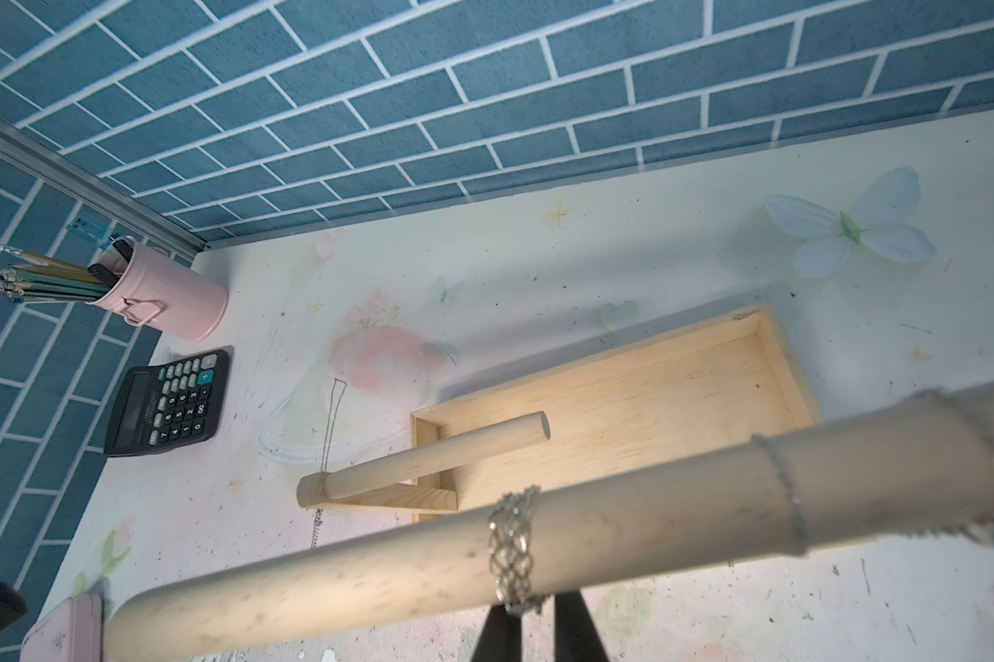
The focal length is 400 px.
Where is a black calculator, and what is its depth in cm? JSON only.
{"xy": [172, 396], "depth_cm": 52.4}
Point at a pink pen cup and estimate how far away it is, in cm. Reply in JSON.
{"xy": [164, 296], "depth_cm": 51.8}
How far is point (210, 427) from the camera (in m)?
0.499
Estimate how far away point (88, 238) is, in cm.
59.4
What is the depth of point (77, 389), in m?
0.589
